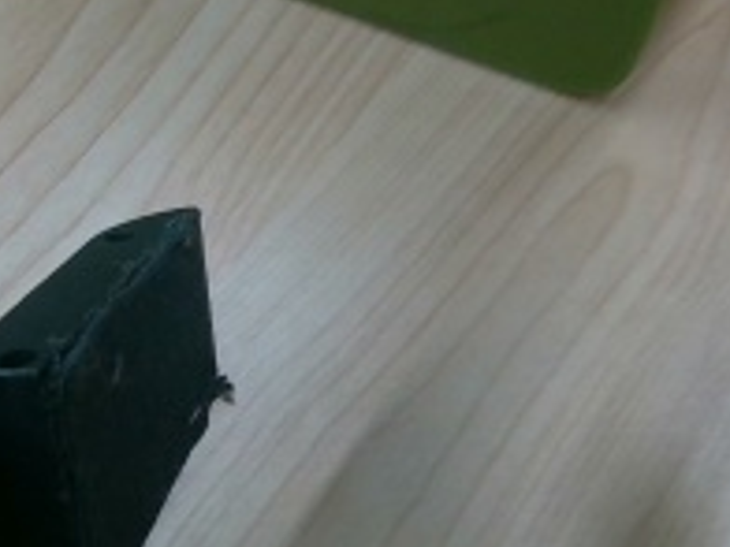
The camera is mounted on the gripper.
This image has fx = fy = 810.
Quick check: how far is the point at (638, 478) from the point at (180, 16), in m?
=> 0.128 m
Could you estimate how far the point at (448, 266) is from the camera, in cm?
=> 14.1 cm
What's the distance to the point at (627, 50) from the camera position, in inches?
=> 5.5 in
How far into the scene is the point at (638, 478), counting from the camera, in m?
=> 0.121 m
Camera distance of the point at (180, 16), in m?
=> 0.173 m
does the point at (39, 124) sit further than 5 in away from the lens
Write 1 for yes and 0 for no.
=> 1
